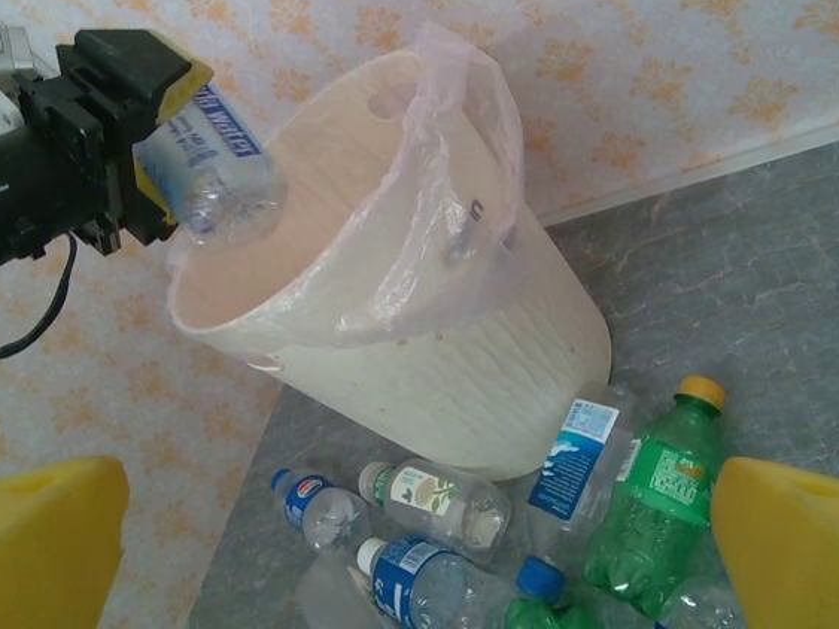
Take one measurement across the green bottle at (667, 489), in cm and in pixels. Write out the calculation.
Physical size: about 15.7 cm
Edge pixels: (619, 599), (714, 384)
Size in pixels = sqrt((714 - 619)^2 + (599 - 384)^2) = 235 px
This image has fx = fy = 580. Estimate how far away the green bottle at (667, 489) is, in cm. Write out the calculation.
Depth = focal length * physical size / size in pixels = 580 * 15.7 / 235 = 38.7 cm
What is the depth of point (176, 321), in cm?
40.2
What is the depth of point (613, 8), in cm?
51.4
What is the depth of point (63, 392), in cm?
70.0
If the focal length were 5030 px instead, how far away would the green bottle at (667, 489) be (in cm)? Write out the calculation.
Depth = focal length * physical size / size in pixels = 5030 * 15.7 / 235 = 336.0 cm
